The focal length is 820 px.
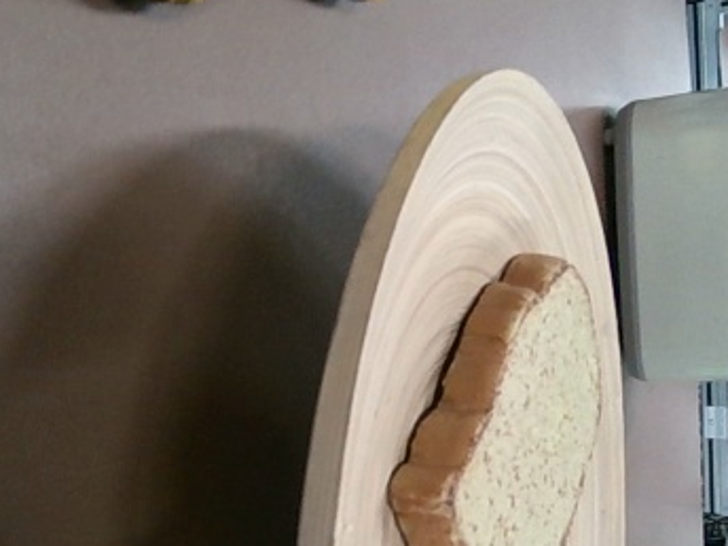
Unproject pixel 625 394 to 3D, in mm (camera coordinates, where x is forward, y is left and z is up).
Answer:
(781, -252, -118)

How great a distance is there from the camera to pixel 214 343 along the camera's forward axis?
231mm

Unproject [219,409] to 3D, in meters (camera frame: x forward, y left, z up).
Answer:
(0.230, 0.041, -0.039)

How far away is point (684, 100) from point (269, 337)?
0.563 metres

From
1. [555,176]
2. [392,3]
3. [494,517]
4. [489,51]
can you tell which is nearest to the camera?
[494,517]

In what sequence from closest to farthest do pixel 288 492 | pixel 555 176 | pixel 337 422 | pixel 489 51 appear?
1. pixel 337 422
2. pixel 288 492
3. pixel 555 176
4. pixel 489 51

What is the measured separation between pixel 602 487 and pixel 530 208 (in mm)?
144

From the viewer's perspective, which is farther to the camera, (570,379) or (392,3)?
(392,3)

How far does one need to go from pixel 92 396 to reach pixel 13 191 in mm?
49

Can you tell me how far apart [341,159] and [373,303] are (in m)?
0.158

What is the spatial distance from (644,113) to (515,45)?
250 millimetres

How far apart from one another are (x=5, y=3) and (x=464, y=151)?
0.113 metres

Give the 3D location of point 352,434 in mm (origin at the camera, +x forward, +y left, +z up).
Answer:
(146, 2, -29)

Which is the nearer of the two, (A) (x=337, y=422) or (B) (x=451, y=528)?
(A) (x=337, y=422)

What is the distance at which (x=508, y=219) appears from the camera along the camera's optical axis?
267mm

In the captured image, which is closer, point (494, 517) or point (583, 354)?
point (494, 517)

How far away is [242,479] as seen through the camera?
0.236 m

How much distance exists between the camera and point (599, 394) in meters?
0.326

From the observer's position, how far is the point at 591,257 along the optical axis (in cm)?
33.7

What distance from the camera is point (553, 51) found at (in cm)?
59.5

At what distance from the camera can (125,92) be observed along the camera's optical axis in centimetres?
21.0

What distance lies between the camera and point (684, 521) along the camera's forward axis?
1.145 metres

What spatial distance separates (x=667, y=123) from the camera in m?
0.696
